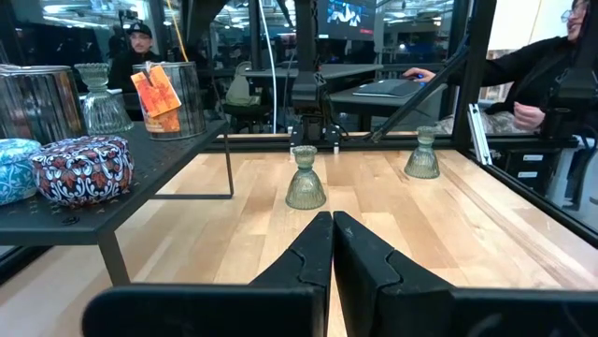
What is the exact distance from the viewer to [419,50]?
2456 mm

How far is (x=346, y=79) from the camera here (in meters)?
1.323

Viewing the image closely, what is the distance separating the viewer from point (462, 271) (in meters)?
0.355

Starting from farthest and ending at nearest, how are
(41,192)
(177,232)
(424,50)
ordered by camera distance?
(424,50)
(177,232)
(41,192)

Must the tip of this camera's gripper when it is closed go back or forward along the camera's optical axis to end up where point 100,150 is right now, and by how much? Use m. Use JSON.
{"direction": "forward", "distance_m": 0.116}

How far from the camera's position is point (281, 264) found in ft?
0.218

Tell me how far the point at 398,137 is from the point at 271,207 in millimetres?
440

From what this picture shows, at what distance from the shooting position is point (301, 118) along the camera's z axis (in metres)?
0.736

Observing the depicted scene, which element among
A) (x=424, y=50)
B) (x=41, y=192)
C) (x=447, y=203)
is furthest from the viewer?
(x=424, y=50)

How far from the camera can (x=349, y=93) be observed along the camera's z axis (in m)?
1.169

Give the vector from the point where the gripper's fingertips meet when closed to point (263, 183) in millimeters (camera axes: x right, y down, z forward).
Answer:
(-85, 4, 490)

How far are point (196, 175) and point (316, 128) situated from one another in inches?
11.81

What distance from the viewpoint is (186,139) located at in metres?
0.391

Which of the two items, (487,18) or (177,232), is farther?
(487,18)

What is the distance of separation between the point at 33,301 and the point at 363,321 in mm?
415

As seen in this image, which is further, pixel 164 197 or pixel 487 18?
pixel 487 18

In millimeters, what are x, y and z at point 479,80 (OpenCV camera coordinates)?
(406, -206, 684)

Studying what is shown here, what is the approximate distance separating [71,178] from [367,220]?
368mm

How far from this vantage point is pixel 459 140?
0.750m

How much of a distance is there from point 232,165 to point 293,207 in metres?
0.245

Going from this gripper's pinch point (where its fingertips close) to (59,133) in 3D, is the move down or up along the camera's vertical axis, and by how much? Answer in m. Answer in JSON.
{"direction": "up", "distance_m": 0.058}

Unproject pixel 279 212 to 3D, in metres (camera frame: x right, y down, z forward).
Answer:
(-0.035, 0.066, 0.492)

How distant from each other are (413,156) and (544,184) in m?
0.309

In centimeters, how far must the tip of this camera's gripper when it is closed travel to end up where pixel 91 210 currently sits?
19.6

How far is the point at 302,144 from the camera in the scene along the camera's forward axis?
0.753 metres

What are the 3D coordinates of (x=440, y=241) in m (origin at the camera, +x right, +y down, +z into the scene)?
(0.189, 0.095, 0.410)

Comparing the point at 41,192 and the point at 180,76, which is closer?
the point at 41,192
